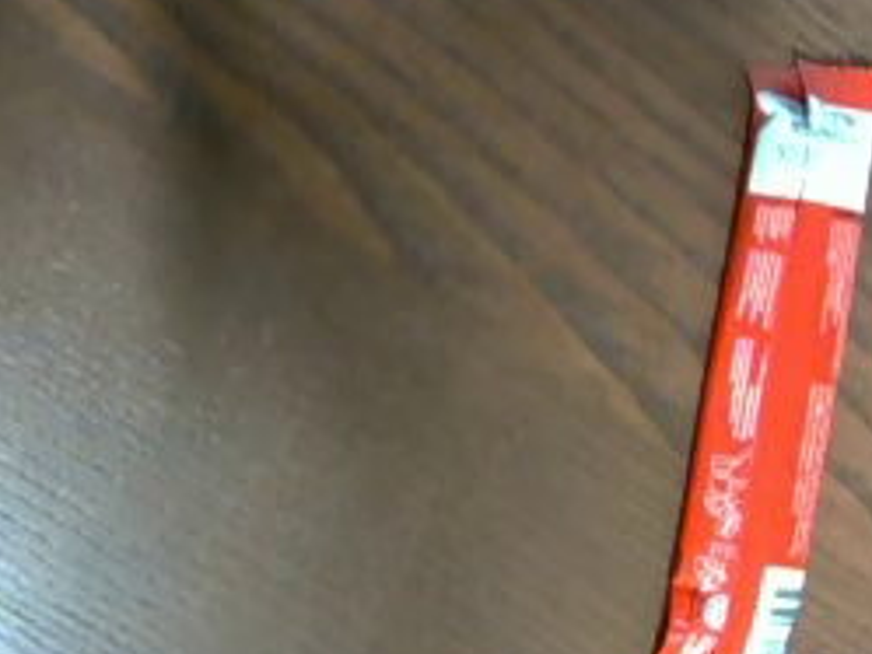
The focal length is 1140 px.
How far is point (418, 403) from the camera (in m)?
0.256
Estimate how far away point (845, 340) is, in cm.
27.1
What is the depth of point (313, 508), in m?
0.253
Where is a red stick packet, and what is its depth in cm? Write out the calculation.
Pixel: (817, 99)
Edges: (706, 384), (830, 405)
Apparent size = sqrt((830 - 706)^2 + (405 - 384)^2) = 126 px
Real size ≈ 2.9 cm
Distance from the camera = focal length * real size / apparent size = 1140 * 2.9 / 126 = 26.2 cm
